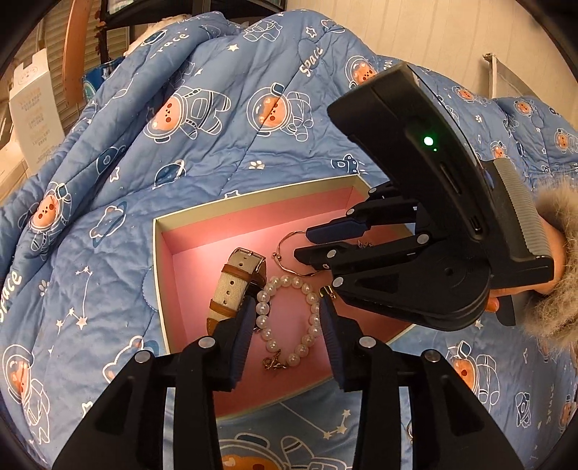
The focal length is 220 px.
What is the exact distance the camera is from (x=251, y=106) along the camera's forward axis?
25.7 cm

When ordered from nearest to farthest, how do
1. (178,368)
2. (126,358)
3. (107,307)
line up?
(178,368) → (126,358) → (107,307)

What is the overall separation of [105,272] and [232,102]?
0.25 meters

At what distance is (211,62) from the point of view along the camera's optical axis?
201 mm

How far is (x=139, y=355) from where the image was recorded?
0.201ft

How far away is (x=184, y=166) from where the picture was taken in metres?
0.26

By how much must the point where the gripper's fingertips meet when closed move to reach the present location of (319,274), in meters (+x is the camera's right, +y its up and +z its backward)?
(0.027, 0.008, -0.061)

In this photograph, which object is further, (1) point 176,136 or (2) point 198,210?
(1) point 176,136

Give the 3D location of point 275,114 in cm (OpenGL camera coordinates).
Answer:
(-1.8, 18.1, -27.5)

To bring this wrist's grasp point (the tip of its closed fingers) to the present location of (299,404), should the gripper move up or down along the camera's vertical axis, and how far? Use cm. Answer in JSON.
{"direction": "down", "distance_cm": 7.4}

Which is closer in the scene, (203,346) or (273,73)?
(203,346)

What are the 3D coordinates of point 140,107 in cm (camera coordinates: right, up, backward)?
(-19.8, 18.2, -20.5)

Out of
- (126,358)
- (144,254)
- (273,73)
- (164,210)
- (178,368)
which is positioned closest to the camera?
(178,368)

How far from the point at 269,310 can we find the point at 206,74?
0.918 feet

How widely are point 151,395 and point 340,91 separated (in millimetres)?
426

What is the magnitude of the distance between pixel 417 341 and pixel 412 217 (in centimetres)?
10.7

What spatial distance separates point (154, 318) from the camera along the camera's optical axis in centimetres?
14.9

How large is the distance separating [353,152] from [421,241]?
0.27m

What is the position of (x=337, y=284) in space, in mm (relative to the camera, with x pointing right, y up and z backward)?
(28, -23, -122)

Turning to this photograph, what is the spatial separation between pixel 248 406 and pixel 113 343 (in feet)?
0.38

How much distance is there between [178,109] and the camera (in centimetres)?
20.9

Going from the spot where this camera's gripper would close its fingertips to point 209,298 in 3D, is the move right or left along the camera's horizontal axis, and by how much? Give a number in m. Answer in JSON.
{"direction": "left", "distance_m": 0.063}

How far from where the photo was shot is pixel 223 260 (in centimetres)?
19.0

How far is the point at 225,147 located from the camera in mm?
273

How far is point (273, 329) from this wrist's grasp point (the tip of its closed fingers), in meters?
0.04

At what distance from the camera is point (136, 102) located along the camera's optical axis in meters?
0.19

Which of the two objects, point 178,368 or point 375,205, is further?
point 375,205
